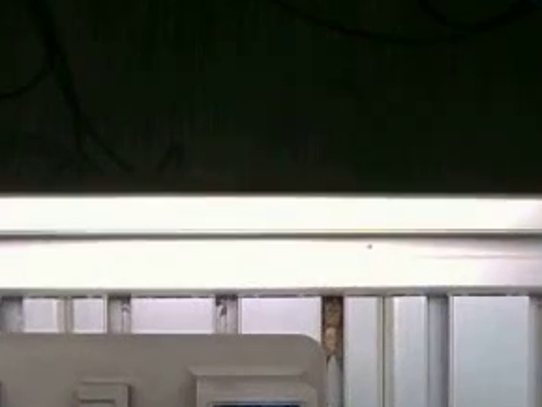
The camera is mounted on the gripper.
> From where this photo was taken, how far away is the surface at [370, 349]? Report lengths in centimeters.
28 centimeters.
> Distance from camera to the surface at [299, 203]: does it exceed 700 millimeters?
No.
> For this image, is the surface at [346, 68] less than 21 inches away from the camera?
No.
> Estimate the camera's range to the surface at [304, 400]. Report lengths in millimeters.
239 millimeters.
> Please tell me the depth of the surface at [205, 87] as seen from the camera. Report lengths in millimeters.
1108 millimeters.
